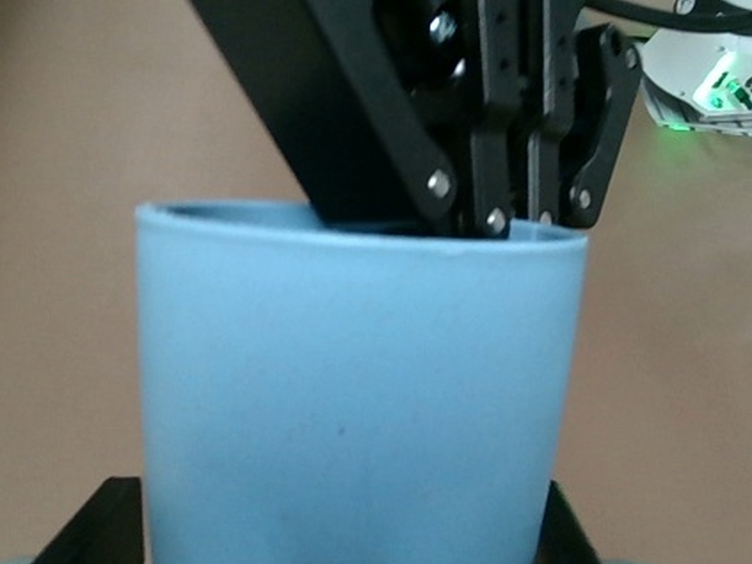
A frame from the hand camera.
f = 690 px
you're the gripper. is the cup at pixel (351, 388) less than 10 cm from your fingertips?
Yes.

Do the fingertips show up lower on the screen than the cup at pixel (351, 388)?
Yes.

